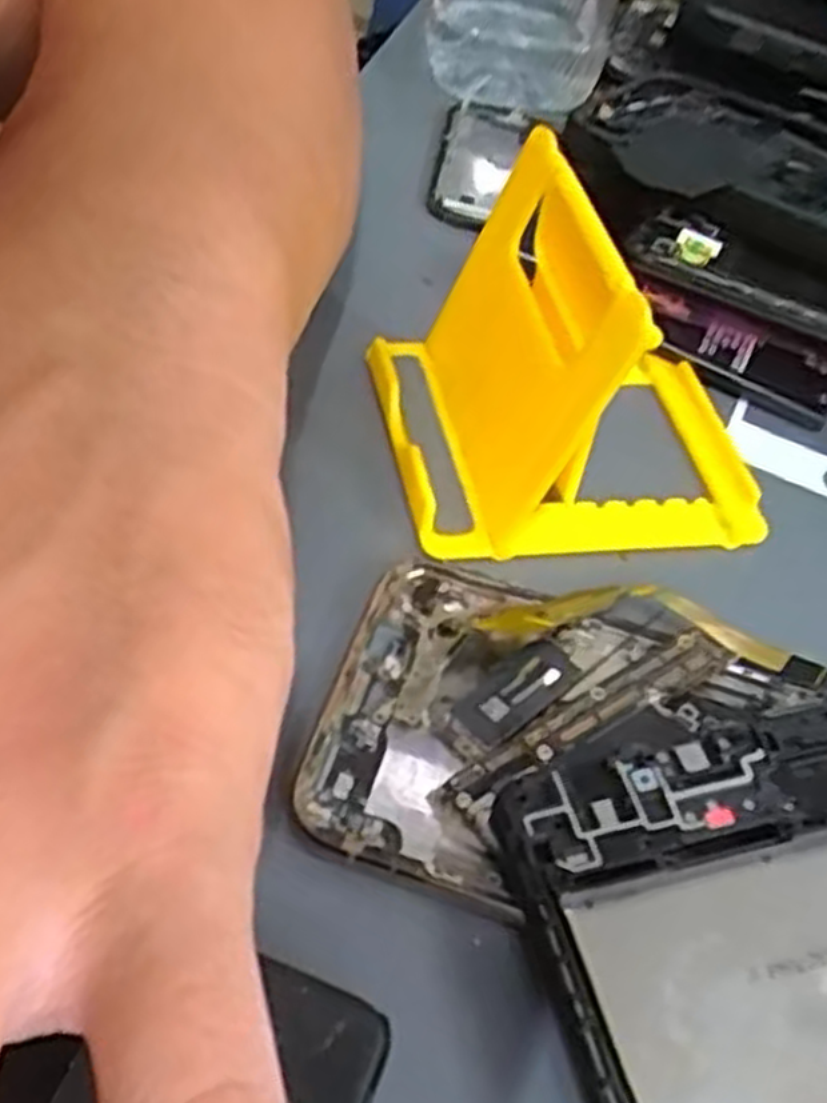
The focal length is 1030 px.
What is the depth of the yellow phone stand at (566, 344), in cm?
22.3
